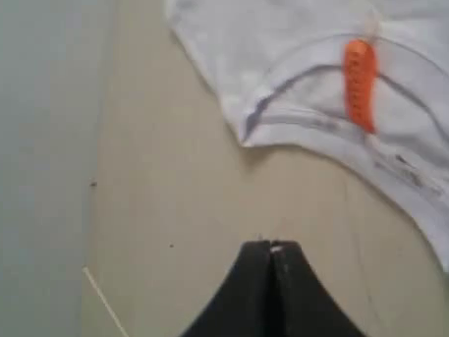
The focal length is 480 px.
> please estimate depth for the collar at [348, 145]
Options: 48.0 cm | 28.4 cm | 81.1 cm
28.4 cm
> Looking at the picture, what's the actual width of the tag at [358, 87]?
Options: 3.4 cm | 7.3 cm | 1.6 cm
1.6 cm
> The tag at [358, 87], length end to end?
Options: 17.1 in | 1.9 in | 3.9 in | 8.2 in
1.9 in
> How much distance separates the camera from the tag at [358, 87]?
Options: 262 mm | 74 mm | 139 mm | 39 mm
262 mm
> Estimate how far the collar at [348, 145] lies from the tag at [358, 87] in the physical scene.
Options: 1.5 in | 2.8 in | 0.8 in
1.5 in
